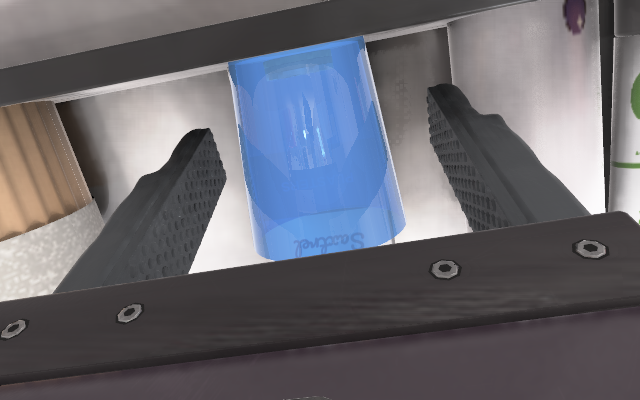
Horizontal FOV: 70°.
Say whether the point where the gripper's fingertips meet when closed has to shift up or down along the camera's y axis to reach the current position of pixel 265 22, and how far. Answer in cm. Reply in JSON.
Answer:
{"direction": "up", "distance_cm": 2.0}

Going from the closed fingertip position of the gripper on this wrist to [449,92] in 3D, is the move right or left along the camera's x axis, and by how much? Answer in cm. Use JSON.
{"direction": "right", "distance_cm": 4.5}

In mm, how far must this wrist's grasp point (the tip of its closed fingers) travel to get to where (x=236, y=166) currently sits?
93

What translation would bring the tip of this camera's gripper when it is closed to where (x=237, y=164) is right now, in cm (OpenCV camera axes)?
(-4.8, 0.6, 7.9)

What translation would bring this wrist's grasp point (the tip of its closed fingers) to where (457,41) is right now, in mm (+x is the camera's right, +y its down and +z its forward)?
(59, -42, 13)

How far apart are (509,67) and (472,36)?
0.020 meters

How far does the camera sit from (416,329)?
6.0 cm

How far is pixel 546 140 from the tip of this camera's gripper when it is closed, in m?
0.091

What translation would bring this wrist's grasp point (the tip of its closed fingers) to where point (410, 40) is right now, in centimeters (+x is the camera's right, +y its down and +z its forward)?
(4.7, -5.7, 5.4)

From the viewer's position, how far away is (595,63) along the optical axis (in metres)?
0.184

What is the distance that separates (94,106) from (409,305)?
249mm

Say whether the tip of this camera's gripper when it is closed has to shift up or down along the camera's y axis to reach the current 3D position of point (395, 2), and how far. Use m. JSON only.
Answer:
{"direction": "up", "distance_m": 0.024}

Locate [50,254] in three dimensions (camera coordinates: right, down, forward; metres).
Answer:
(-0.117, 0.024, 0.198)

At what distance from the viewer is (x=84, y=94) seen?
22.5 cm

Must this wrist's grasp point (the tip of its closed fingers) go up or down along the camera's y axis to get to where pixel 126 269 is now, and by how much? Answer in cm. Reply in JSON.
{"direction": "down", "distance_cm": 4.2}

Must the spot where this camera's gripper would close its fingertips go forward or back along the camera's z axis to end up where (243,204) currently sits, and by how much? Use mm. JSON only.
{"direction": "forward", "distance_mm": 85}

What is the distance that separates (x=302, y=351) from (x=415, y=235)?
0.705 feet

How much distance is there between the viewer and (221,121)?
0.841 ft

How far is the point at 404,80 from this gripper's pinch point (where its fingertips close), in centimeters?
8.3

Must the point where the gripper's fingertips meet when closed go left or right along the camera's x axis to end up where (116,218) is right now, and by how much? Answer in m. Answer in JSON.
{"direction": "left", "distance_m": 0.057}
